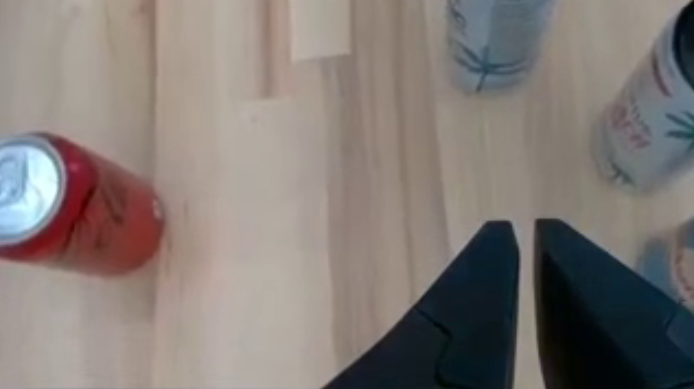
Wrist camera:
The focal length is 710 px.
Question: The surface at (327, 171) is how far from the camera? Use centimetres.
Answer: About 48.0cm.

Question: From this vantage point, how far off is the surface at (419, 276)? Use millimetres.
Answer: About 459mm.

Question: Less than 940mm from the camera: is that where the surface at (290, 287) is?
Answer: Yes.

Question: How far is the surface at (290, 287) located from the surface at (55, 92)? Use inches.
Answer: About 8.3in.

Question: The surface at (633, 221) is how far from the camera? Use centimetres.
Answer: About 40.4cm.

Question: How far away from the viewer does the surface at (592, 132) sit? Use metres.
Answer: About 0.419m.

